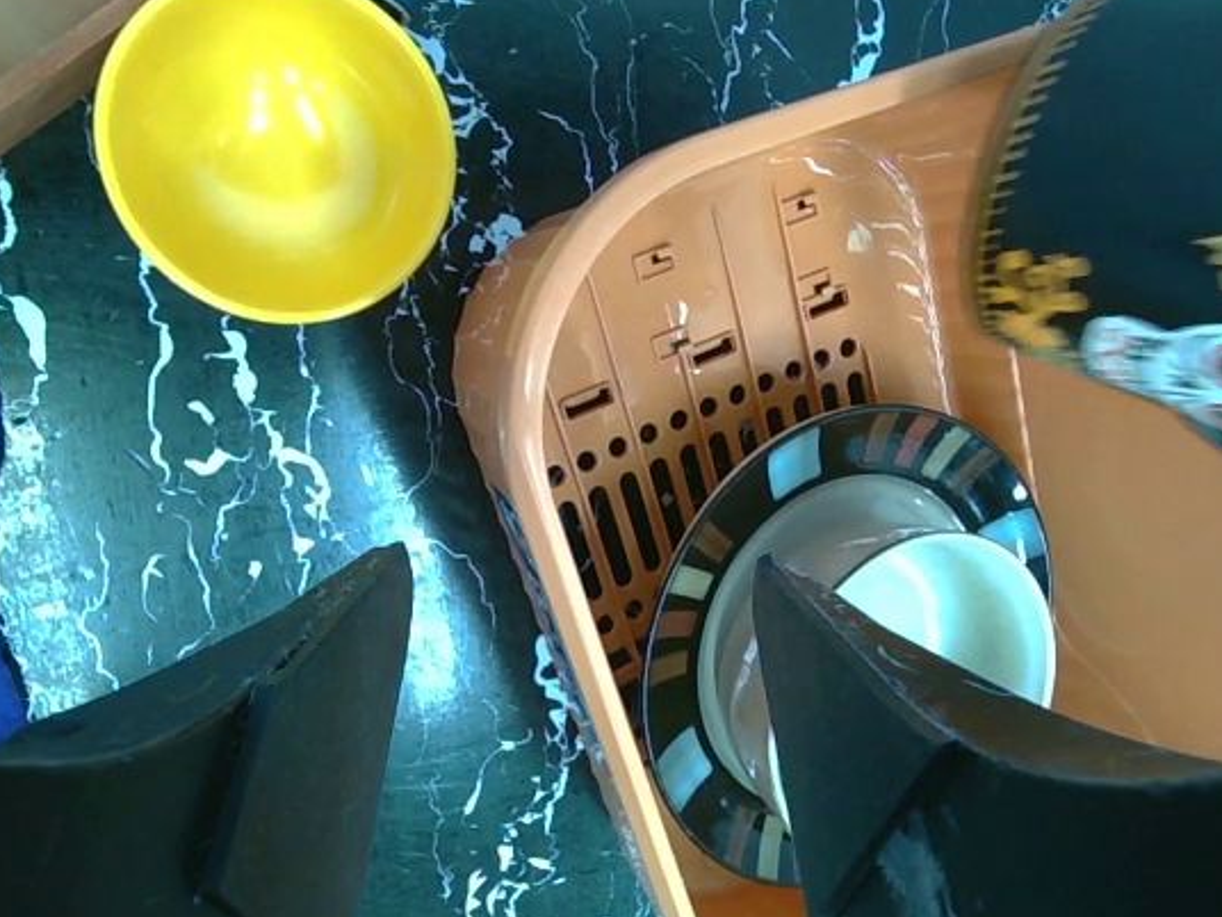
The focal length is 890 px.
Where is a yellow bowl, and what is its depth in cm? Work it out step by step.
Pixel: (272, 128)
Opposite edges: (155, 261), (394, 23)
Size in the image = sqrt((394 - 155)^2 + (261 - 23)^2) = 337 px
Real size ≈ 11.0 cm
Depth = focal length * real size / size in the image = 890 * 11.0 / 337 = 29.1 cm
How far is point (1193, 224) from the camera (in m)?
0.190
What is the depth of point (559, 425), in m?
0.382
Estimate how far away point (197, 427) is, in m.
0.349
